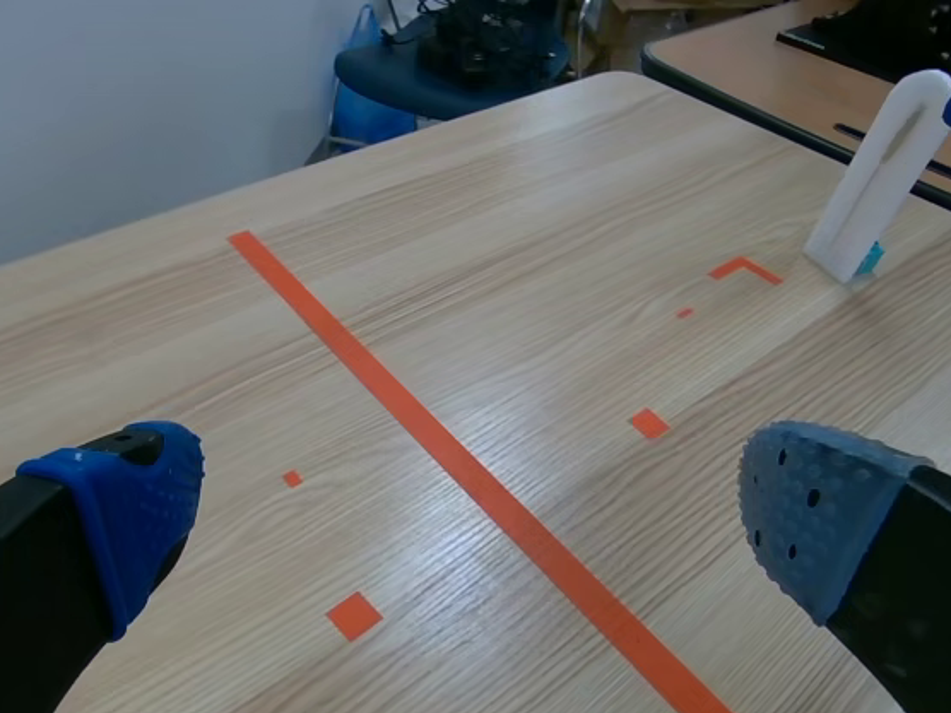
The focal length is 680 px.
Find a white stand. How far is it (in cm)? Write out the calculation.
Location: (876, 171)
Edges: (854, 154), (911, 189)
Apparent span = √((911 − 854)² + (189 − 154)²) = 67 px
Actual span ≈ 4.5 cm
Depth = focal length × actual span ÷ apparent span = 680 × 4.5 ÷ 67 = 45.7 cm
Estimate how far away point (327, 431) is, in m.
0.402
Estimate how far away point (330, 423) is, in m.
0.406
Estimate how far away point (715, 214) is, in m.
0.576
